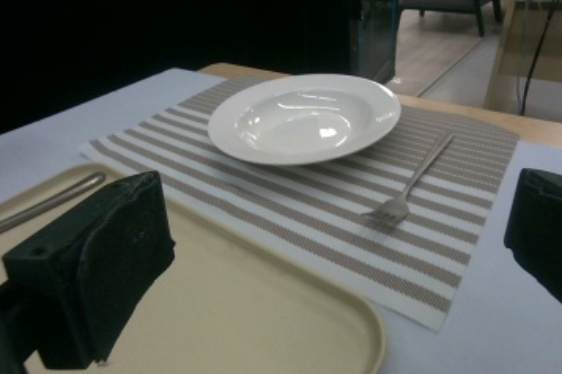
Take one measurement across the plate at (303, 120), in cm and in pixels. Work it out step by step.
Actual size ~ 20.7 cm
Edge pixels: (208, 129), (401, 109)
Apparent size = sqrt((401 - 208)**2 + (129 - 109)**2) = 194 px
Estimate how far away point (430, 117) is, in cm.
42.3
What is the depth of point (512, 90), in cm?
161.8
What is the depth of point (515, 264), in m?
0.242
